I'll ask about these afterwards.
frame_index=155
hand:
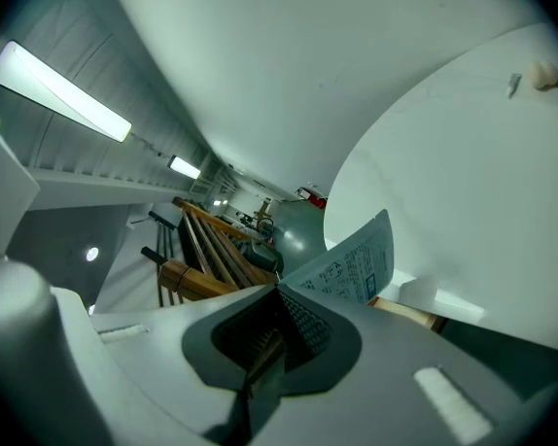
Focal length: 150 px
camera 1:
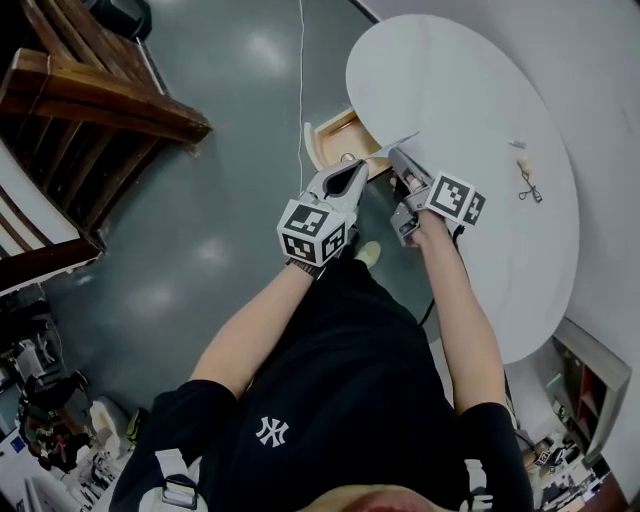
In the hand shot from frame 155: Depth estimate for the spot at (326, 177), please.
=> about 131 cm
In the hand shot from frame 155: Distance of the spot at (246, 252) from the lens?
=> about 222 cm
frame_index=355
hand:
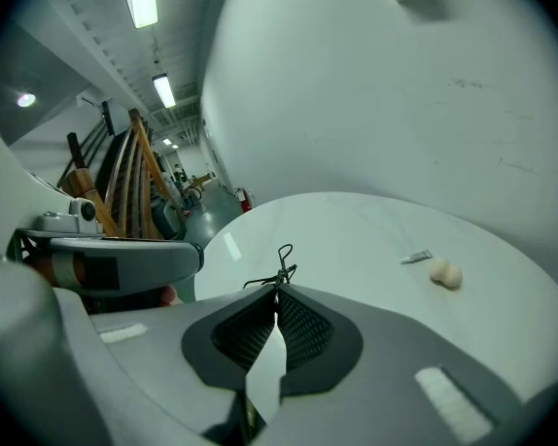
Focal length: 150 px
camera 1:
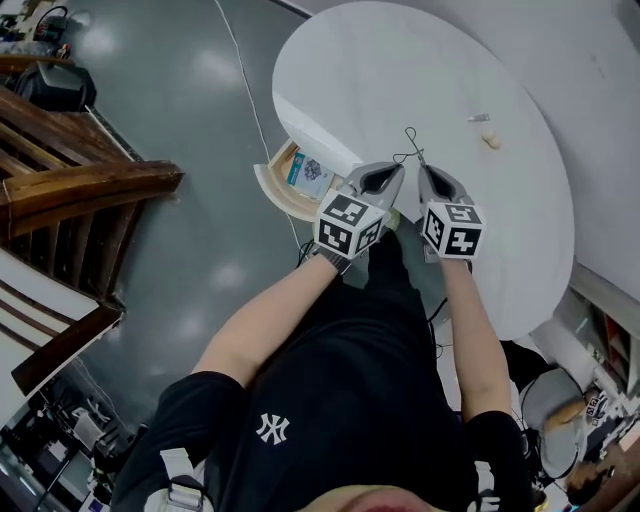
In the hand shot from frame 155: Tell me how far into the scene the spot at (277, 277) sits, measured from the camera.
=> about 214 cm
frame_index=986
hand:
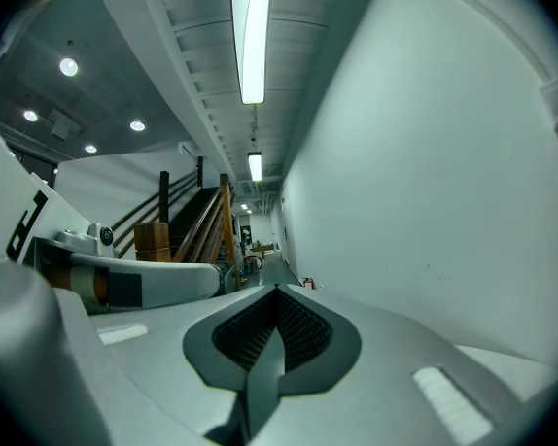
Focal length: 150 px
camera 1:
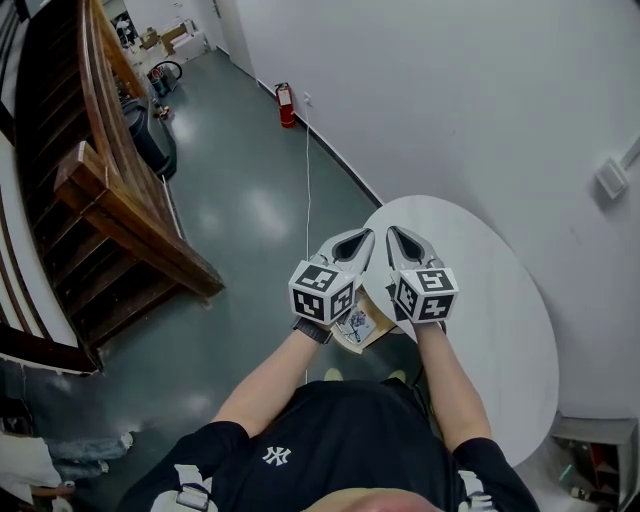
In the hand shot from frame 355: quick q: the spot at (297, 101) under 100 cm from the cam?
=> yes
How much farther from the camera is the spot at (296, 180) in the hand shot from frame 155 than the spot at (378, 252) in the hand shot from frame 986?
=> 119 cm
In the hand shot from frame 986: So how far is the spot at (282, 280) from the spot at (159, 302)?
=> about 317 cm
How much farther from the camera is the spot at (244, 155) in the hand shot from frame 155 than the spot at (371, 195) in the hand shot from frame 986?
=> 128 cm
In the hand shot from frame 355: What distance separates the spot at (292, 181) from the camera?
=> about 86 cm
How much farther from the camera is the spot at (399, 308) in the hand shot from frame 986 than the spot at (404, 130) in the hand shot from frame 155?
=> 29 cm
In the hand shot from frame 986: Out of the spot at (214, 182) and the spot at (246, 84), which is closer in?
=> the spot at (246, 84)
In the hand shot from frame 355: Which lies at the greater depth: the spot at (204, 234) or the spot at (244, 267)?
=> the spot at (204, 234)
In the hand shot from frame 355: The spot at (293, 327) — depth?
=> about 9 cm
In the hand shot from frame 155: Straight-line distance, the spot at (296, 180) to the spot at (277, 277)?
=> about 143 cm
